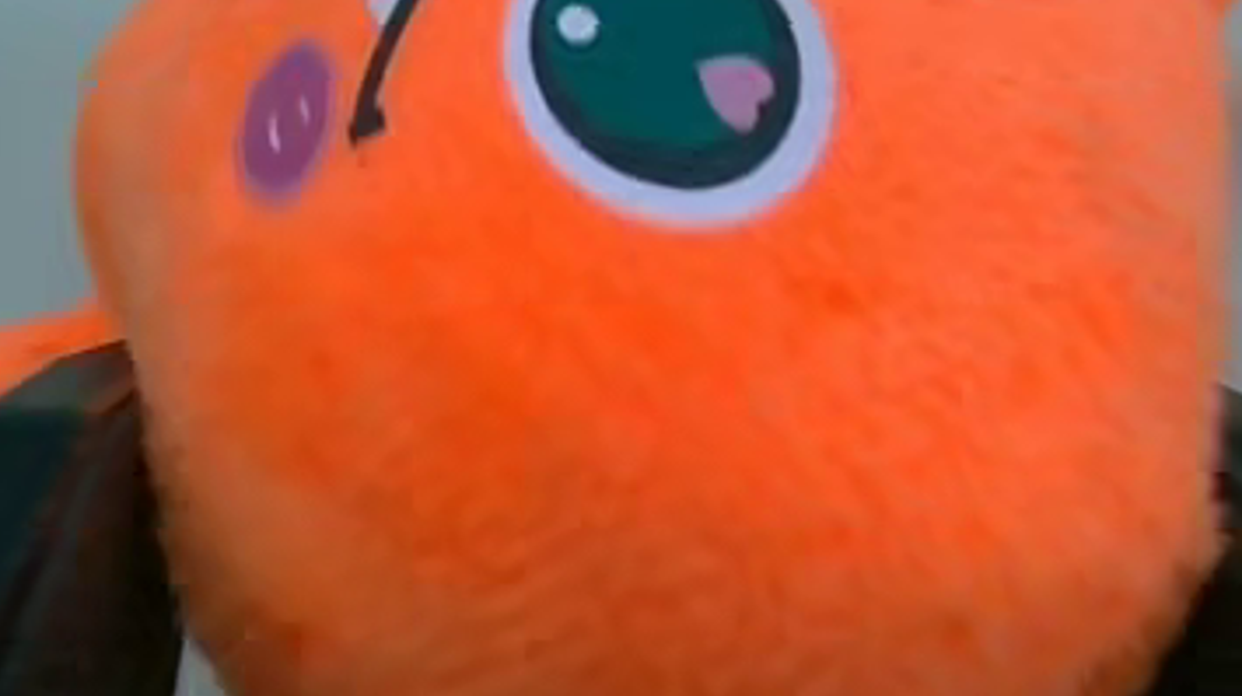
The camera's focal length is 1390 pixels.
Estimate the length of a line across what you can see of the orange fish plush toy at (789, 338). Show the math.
True size ≈ 7.8 cm
Opposite edges: (79, 159), (1212, 445)
Apparent size = sqrt((1212 - 79)^2 + (445 - 159)^2) = 1169 px
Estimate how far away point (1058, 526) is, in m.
0.07
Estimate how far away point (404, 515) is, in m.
0.07
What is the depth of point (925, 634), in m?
0.06
